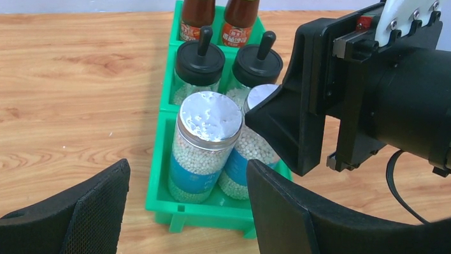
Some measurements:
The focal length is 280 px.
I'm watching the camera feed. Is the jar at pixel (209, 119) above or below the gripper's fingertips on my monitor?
above

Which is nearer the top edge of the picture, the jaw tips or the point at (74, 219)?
the jaw tips

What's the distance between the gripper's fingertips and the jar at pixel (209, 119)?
9.3cm

